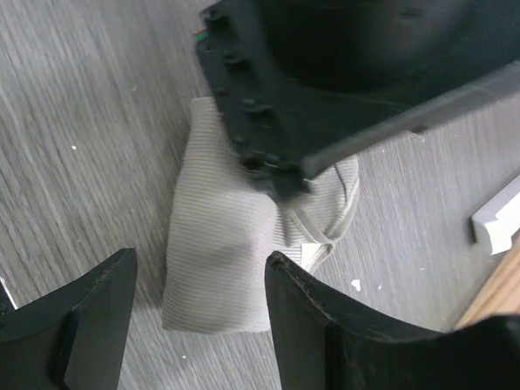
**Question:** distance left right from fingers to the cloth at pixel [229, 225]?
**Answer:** Looks like 1.4 centimetres right.

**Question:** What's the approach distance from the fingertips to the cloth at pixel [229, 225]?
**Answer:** About 2.1 centimetres, forward only.

